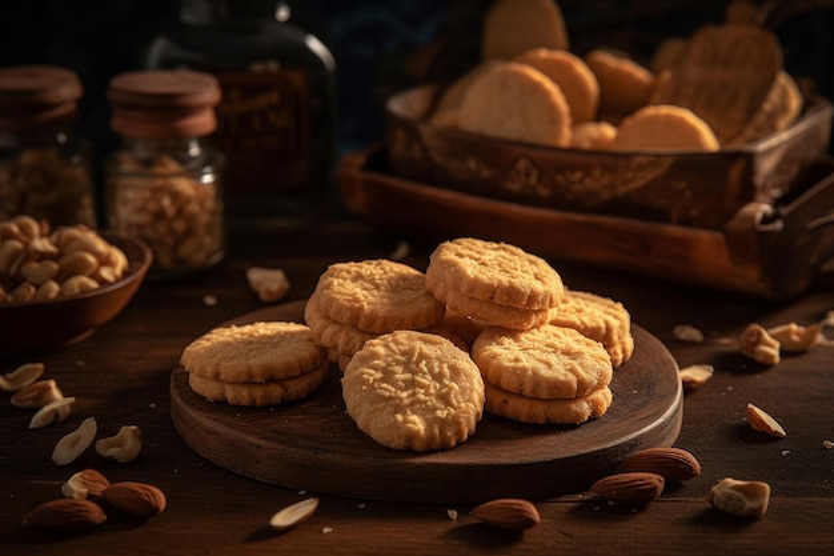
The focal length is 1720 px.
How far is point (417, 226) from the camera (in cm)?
84.5
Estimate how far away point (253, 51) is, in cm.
84.5
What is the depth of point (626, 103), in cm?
85.5
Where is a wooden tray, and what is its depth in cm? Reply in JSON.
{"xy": [446, 474], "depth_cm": 58.2}
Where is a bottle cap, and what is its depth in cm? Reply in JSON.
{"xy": [164, 103], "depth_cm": 75.9}
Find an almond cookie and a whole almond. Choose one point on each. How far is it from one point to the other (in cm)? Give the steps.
Almond cookie: pixel (253, 352), depth: about 63.1 cm
Whole almond: pixel (664, 463), depth: about 59.8 cm
Offset in the image plane: about 15.0 cm
Depth offset = 63.1 - 59.8 = 3.3 cm
Straight-line distance = sqrt(offset in the image plane^2 + depth offset^2) = sqrt(15.0^2 + 3.3^2) = 15.4 cm
